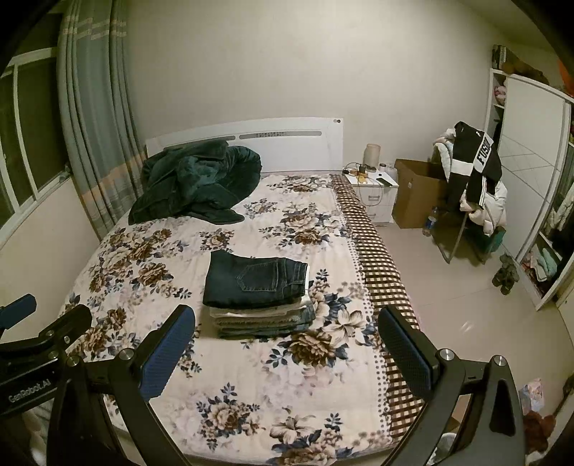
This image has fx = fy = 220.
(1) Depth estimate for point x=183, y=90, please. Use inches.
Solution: 56.4 in
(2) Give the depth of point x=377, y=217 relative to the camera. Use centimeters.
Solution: 185.8 cm
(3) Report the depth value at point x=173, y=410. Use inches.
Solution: 19.7 in
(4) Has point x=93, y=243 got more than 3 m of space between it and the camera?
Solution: No
